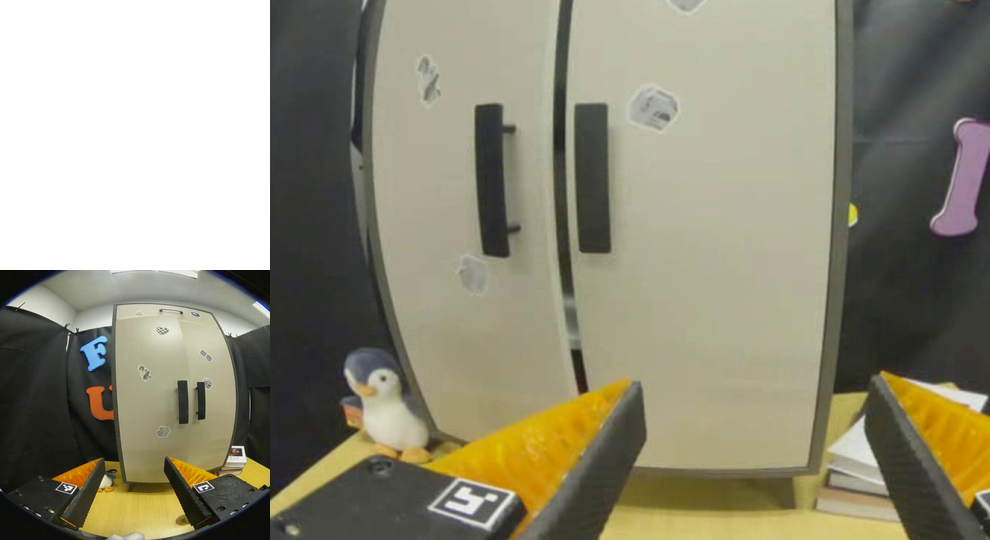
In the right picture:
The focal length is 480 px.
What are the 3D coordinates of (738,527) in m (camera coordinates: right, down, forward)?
(0.119, 0.408, 0.540)

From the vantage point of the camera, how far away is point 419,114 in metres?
0.451

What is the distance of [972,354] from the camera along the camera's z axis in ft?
3.001

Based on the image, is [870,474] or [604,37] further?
[870,474]

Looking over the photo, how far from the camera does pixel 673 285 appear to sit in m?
0.439

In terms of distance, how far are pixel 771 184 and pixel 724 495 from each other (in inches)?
20.51

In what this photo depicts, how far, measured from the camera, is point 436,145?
0.455m

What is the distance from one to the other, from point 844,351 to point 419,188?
970 mm

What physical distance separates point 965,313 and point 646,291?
0.893 metres

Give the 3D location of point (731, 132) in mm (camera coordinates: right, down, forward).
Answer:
(85, -135, 381)

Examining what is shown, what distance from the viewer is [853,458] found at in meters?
0.524

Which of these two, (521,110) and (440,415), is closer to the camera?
(521,110)

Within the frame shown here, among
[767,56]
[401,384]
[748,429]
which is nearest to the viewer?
[767,56]

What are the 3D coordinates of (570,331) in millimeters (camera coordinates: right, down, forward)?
(-65, 74, 486)

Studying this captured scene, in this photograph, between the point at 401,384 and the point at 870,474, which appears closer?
the point at 870,474

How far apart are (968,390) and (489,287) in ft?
3.786

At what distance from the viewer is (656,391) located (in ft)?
1.617

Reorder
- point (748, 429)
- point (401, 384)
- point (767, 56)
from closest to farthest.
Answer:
point (767, 56)
point (748, 429)
point (401, 384)

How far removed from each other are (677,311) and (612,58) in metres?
0.272

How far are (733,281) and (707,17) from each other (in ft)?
0.902

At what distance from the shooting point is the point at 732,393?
18.86 inches

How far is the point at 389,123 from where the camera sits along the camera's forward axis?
1.542 feet

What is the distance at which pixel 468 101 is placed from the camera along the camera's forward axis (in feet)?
1.391
